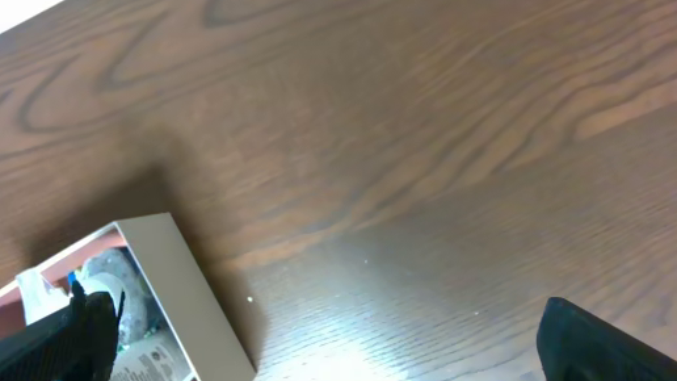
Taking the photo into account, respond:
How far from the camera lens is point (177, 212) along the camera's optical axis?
0.439m

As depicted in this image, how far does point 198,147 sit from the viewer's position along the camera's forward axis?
0.434 metres

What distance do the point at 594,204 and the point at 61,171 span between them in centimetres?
54.1

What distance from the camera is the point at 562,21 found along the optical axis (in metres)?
0.392

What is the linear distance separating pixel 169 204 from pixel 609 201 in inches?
16.73

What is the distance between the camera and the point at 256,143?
0.427 metres

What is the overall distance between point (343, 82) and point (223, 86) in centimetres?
12.3

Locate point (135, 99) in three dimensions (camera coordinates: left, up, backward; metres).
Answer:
(0.215, 0.097, -0.441)

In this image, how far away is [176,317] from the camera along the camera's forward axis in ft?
1.185

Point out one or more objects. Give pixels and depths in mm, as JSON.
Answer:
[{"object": "container", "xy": [193, 313], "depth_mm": 388}]

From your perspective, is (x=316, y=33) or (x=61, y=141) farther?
(x=61, y=141)

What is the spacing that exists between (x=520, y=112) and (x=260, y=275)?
0.972ft

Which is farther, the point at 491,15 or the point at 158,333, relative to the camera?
the point at 491,15

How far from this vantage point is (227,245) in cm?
43.4

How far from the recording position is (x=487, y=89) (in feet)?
1.316

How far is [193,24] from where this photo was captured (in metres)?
0.431

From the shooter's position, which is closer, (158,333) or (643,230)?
(158,333)

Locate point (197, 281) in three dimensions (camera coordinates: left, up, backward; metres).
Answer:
(0.140, -0.090, -0.423)
